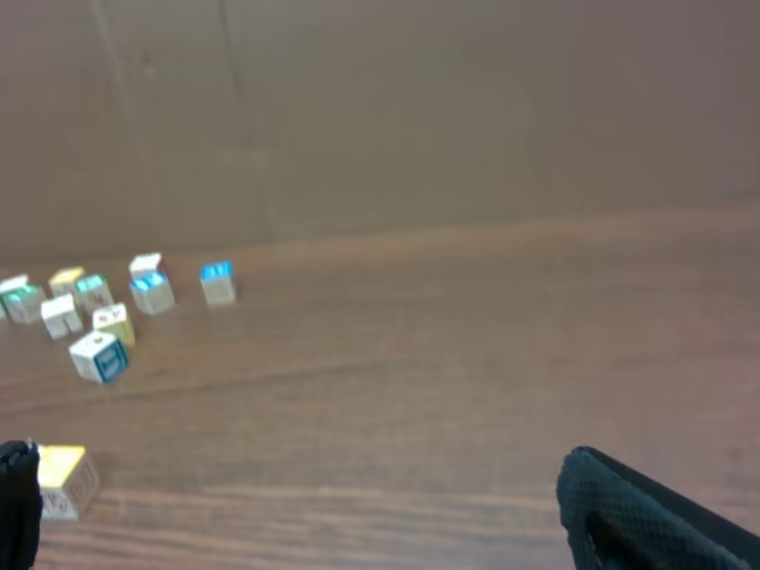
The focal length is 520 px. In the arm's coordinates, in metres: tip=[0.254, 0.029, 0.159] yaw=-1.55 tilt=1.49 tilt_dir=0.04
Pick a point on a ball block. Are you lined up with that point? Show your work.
Ball block: pixel (98, 355)
Going straight down, the gripper lands: below the image
Gap right in the image: about -0.206 m
Gap up in the image: about 0.271 m
Image right, in the arm's axes = (cos(yaw), sin(yaw)) = (cos(-1.55), sin(-1.55)) = (0.021, -1.000)
Image up, in the arm's axes = (-sin(yaw), cos(yaw)) = (1.000, 0.021)
Move = gap right * image right + gap up * image up = -0.206 * (0.021, -1.000) + 0.271 * (1.000, 0.021) = (0.267, 0.212) m
New position = tip + move = (0.254, 0.029) + (0.267, 0.212) = (0.521, 0.241) m
Length of the move = sqrt(0.267^2 + 0.212^2) = 0.341 m
Lined up (within 0.02 m)? 0.341 >= 0.02, so no
